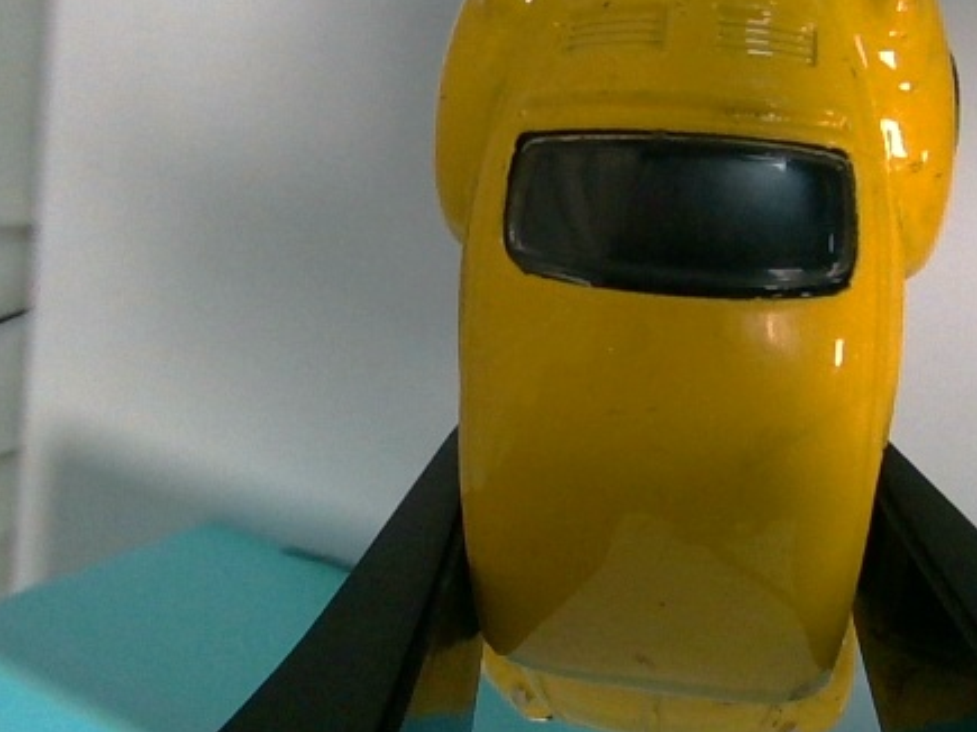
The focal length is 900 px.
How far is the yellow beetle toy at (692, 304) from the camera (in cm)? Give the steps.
Actual size ≈ 3.6 cm
Edges: (461, 304), (904, 304)
Size in the image = 904 − 461 = 443 px
Distance = focal length × actual size ÷ size in the image = 900 × 3.6 ÷ 443 = 7.3 cm
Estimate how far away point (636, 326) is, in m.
0.068
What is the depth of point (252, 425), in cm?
30.9
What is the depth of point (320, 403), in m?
0.299
